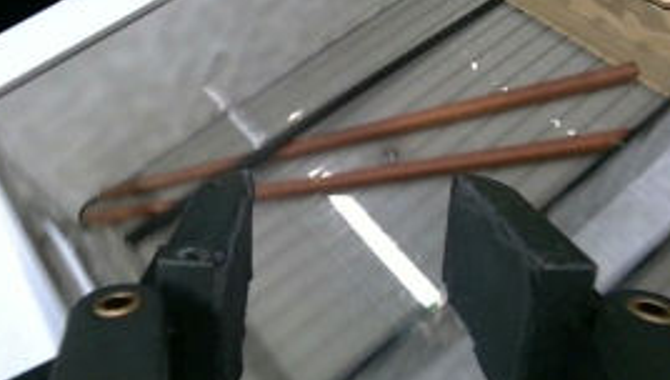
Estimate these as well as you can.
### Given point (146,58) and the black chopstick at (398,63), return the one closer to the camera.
Point (146,58) is nearer.

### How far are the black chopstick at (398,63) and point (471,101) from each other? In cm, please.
About 4.3cm apart.

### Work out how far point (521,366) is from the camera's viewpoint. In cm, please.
Depth: 7.5cm.

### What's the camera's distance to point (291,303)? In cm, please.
It's 21.6cm away.

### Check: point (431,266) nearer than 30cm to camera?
Yep.

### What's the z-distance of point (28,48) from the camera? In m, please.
It's about 0.307m away.

